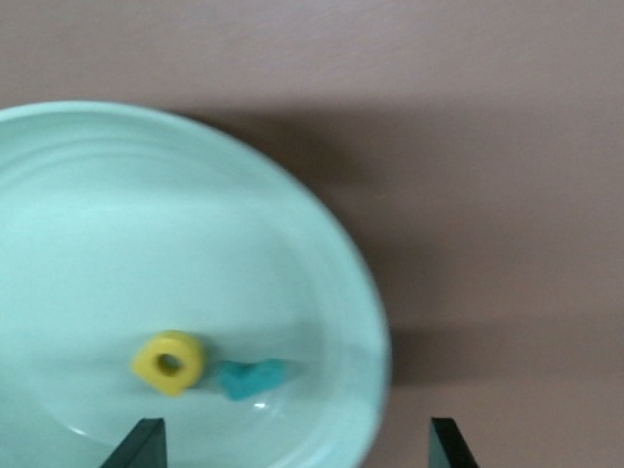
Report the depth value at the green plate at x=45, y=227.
18.8 centimeters from the camera.
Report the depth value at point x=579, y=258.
19.9 centimeters from the camera.
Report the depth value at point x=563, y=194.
19.1 centimeters from the camera.
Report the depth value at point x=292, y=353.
20.3 centimeters from the camera.
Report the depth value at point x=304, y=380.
20.5 centimeters from the camera.
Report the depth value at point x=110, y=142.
17.1 centimeters from the camera.
